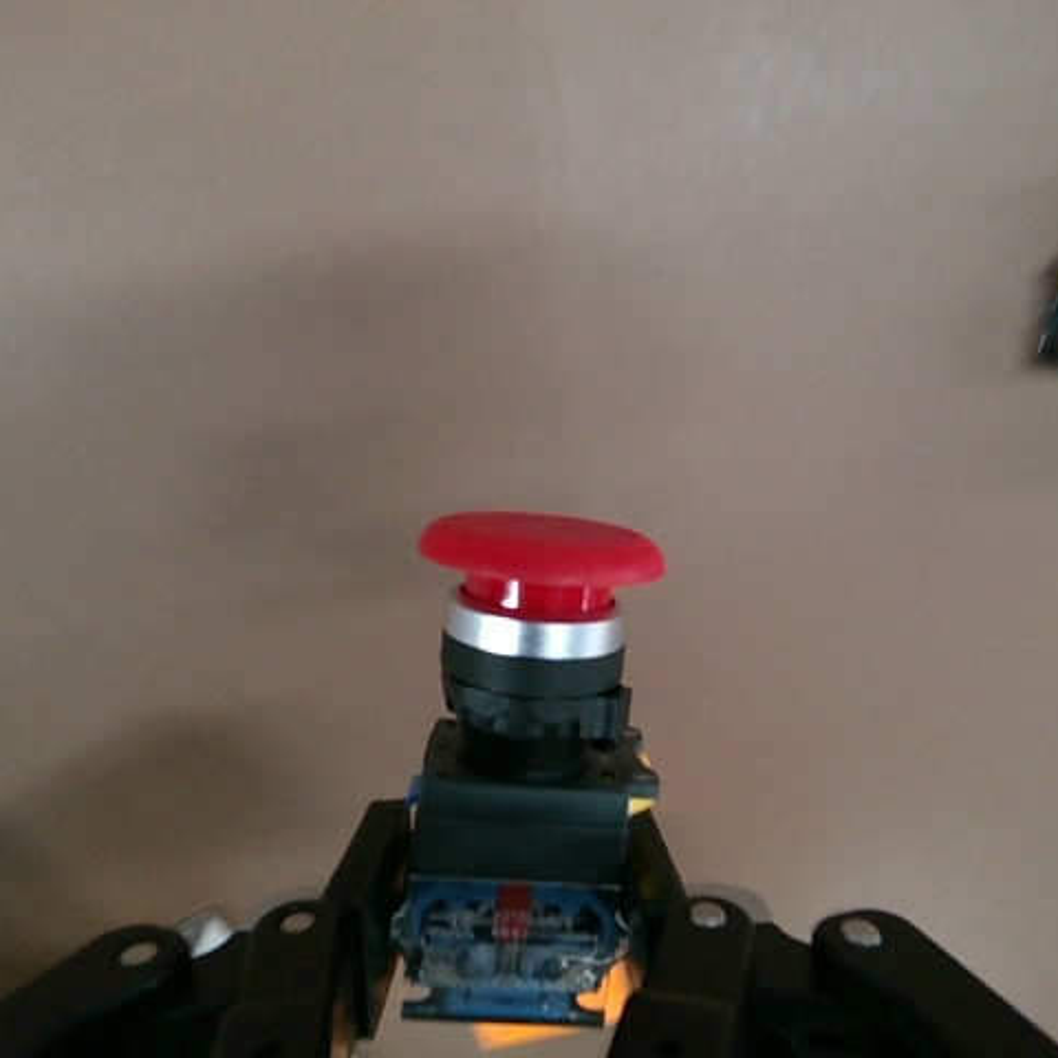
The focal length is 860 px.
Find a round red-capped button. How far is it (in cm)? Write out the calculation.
Location: (545, 567)
Edges: (444, 565), (664, 565)
Size in the image = 664 − 444 = 220 px
Actual size ≈ 3.4 cm
Depth = focal length × actual size / size in the image = 860 × 3.4 / 220 = 13.3 cm
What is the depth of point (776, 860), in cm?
45.5
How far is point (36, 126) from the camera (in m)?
0.32
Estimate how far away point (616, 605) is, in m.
0.13
